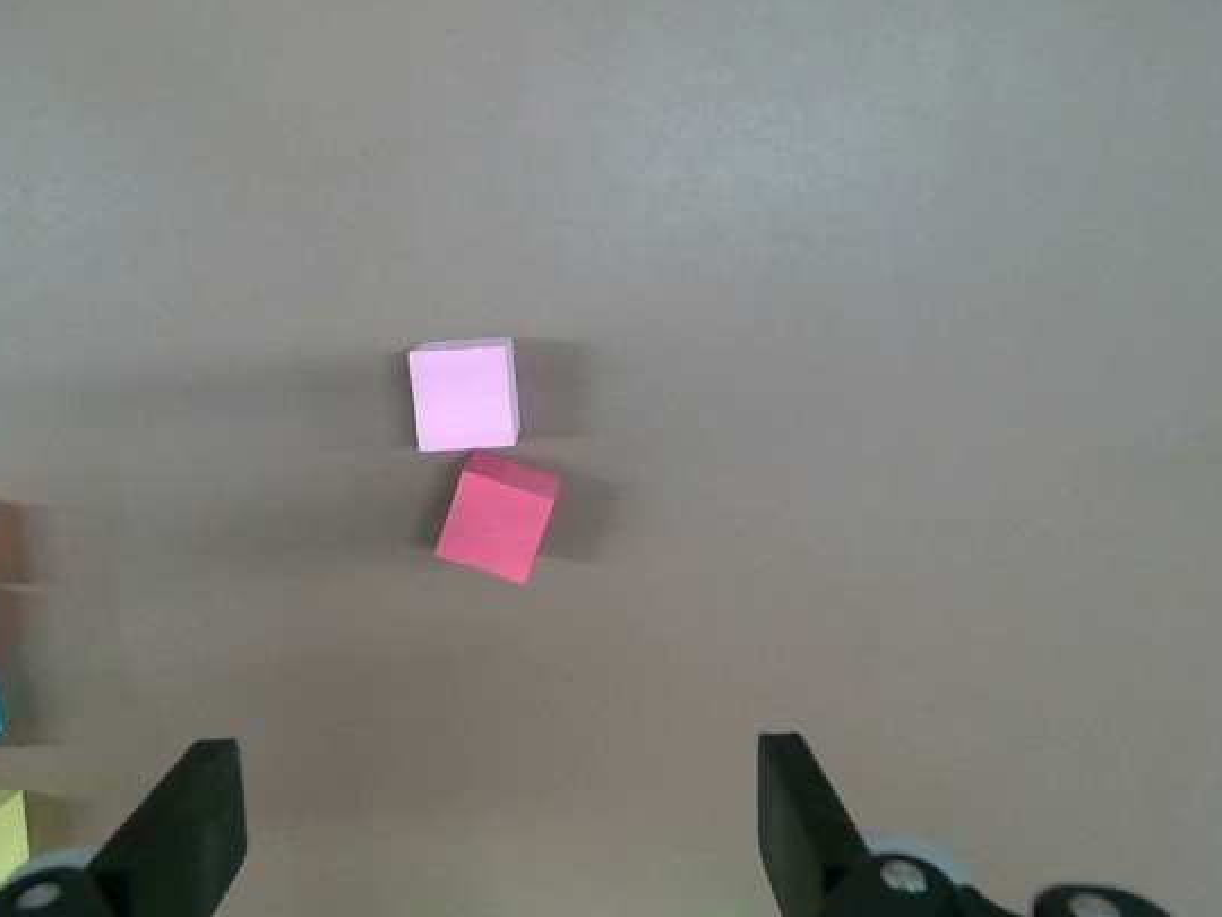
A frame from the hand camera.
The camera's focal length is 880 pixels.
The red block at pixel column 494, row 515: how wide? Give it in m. Best guess: 0.061 metres.
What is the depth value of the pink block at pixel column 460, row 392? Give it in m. Somewhere near 0.525 metres.
